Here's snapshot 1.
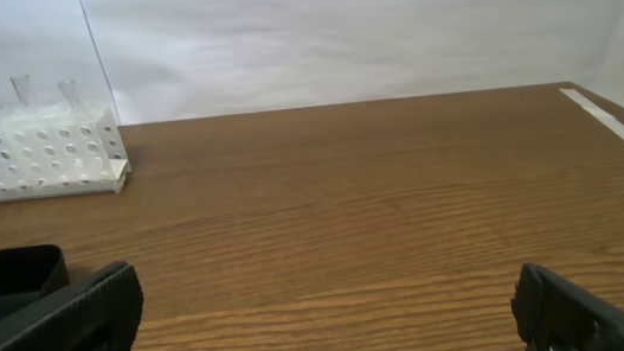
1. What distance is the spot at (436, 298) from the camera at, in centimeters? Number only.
30
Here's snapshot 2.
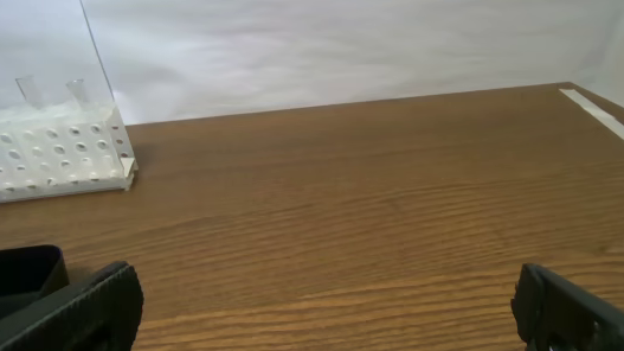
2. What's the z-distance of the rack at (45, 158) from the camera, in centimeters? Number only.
43
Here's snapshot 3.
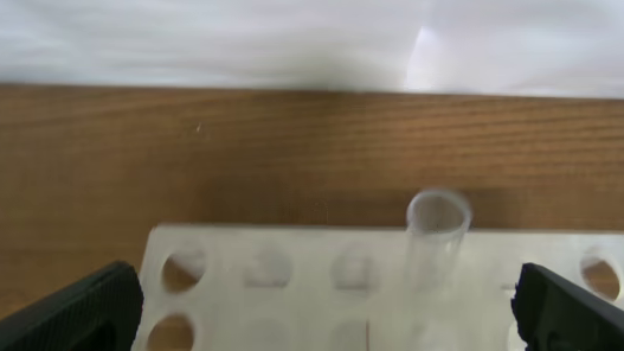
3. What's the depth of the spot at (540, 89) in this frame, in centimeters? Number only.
28
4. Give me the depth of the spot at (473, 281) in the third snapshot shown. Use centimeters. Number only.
14
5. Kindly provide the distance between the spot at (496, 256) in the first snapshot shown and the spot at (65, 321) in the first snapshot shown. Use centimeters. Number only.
34
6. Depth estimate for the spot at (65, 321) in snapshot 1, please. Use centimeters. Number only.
7
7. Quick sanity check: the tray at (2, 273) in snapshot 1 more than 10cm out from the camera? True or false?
true
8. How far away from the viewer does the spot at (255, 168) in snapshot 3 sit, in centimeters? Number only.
27
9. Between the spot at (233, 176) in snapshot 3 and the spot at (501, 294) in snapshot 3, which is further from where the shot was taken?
spot at (233, 176) in snapshot 3
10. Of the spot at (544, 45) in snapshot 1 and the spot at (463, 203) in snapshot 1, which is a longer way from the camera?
spot at (544, 45) in snapshot 1
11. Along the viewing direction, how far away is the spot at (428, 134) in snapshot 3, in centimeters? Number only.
27
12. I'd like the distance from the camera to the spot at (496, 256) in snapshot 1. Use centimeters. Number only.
33
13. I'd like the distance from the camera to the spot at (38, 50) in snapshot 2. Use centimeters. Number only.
54
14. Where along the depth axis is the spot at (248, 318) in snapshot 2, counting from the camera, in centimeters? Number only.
30
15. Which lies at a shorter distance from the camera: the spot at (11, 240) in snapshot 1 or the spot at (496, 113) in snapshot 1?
spot at (11, 240) in snapshot 1
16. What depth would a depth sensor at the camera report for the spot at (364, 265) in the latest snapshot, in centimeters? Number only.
14
